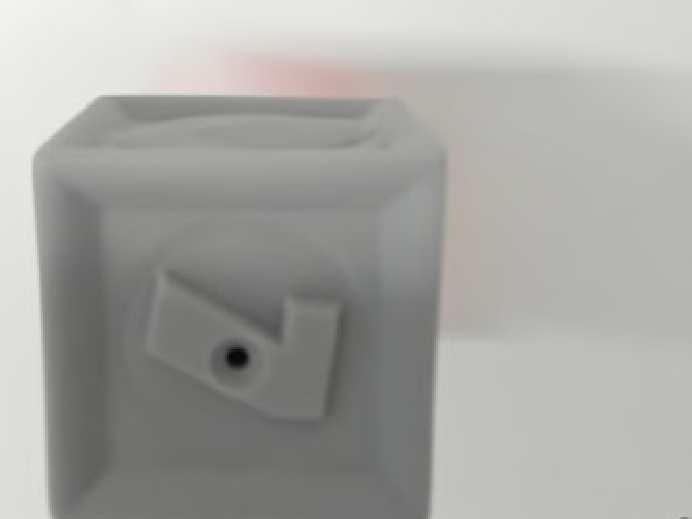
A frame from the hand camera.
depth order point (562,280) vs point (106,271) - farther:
Point (562,280).
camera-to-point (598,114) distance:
0.239 m.
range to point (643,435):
0.261 m.
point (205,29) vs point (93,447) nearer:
Point (93,447).
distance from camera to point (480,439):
0.259 m.
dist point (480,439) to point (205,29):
0.118 m.
